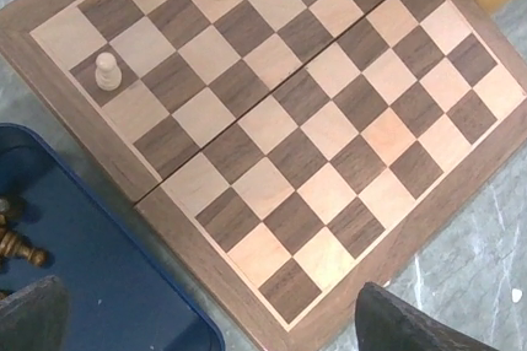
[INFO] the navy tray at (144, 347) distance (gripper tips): 20.2 centimetres
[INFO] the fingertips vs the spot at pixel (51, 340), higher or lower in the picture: Higher
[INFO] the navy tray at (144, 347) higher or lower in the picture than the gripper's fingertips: Lower
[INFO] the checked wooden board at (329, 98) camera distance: 35.6 centimetres
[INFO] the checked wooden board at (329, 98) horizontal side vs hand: Right
